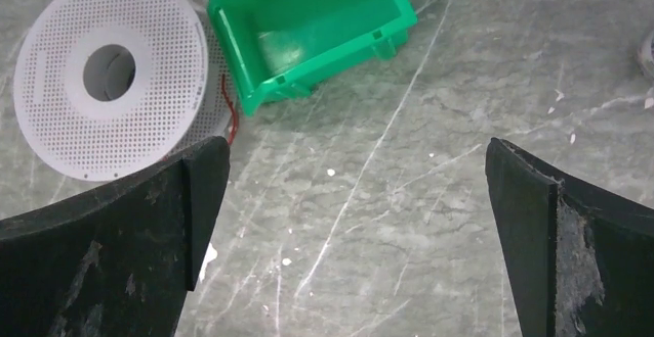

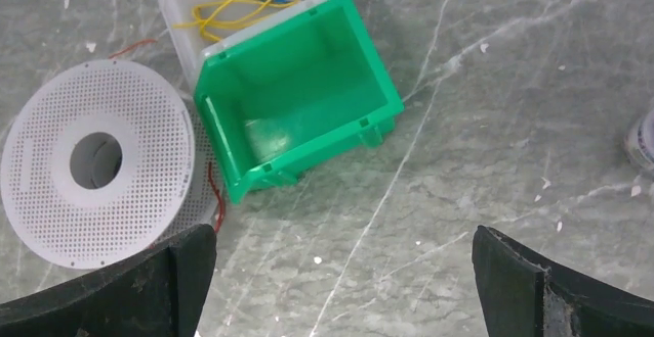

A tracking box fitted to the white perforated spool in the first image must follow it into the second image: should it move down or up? Down
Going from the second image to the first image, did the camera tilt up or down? Down
